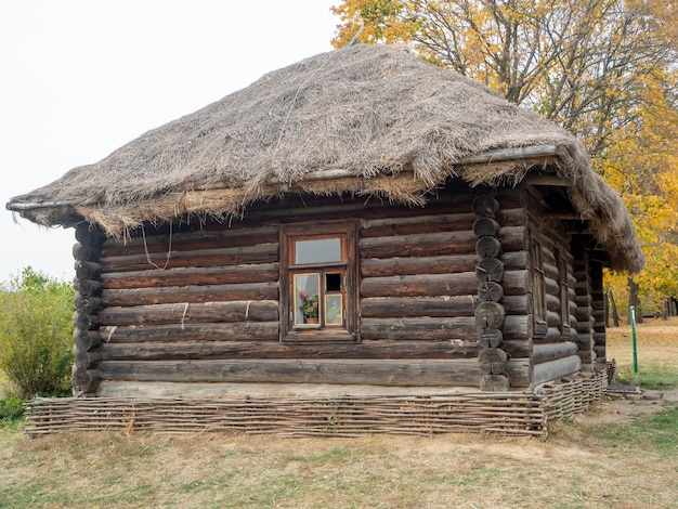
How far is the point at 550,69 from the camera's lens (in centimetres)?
2134

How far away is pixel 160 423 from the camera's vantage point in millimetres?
8883

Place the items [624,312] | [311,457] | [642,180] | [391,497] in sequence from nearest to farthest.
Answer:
[391,497], [311,457], [642,180], [624,312]

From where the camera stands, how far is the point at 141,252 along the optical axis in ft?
33.0

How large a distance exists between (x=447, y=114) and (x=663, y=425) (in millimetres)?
4997

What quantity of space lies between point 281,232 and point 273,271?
546 millimetres

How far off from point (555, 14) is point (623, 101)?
10.8ft

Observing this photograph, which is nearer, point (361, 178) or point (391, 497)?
point (391, 497)

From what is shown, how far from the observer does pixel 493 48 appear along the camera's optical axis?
820 inches

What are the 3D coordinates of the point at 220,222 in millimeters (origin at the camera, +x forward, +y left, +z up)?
(9328, 1625, 438)

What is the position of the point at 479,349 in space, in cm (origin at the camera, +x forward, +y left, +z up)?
(819, -169, -114)

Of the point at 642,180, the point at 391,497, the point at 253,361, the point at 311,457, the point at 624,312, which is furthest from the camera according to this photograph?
the point at 624,312

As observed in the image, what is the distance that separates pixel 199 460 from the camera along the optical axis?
7.50 m

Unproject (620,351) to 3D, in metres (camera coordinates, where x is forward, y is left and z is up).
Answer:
(23.56, -9.73, -3.36)

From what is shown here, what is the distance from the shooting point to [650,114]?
19.8 m

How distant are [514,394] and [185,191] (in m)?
4.73

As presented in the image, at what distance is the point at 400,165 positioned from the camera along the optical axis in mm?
7672

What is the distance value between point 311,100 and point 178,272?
3235mm

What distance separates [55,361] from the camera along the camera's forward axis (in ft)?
40.9

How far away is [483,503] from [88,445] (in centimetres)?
522

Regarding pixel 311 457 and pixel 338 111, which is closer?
pixel 311 457

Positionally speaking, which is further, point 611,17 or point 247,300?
point 611,17

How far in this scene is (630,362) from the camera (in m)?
19.9
